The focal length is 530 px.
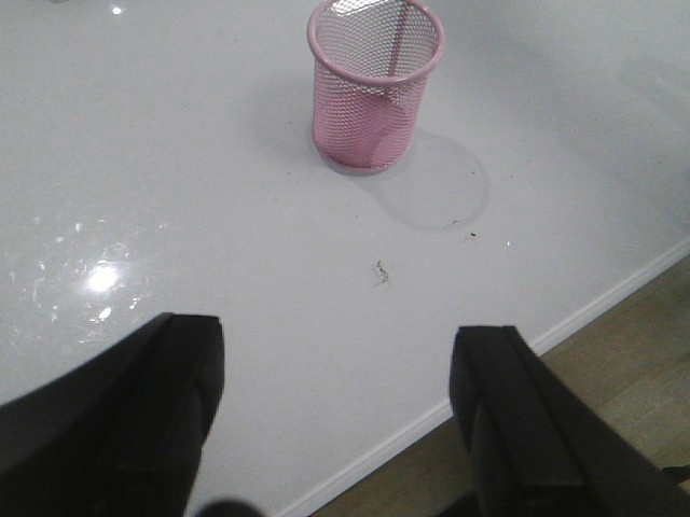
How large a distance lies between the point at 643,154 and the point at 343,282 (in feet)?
0.901

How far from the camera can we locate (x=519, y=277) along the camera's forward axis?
0.373 meters

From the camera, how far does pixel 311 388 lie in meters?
0.326

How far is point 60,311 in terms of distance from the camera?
1.117 feet

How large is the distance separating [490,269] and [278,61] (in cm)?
25.5

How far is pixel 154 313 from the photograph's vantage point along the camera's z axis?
1.126ft

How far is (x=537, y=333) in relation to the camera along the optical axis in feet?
1.160

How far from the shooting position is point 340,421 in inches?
12.49

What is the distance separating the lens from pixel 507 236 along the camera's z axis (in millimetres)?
389

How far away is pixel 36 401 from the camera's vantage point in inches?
3.06

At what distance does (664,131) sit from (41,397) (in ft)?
1.638

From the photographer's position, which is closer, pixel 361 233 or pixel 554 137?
pixel 361 233

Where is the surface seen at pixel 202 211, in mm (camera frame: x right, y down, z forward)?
(-104, -17, 384)

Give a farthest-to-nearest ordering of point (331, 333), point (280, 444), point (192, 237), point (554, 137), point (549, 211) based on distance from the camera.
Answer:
point (554, 137) → point (549, 211) → point (192, 237) → point (331, 333) → point (280, 444)

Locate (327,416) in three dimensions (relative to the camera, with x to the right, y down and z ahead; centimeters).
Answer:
(-1.1, 10.9, 31.8)

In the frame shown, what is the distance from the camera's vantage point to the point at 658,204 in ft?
1.352

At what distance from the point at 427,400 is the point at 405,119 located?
0.188 metres

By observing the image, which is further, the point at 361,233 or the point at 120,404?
the point at 361,233

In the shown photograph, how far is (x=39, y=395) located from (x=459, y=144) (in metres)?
0.390

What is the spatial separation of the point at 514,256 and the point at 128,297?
0.875 ft

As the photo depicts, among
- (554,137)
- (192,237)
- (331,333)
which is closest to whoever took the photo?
(331,333)

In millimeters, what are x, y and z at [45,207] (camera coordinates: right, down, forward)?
(-213, -19, 378)

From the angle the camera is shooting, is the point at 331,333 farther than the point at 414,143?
No
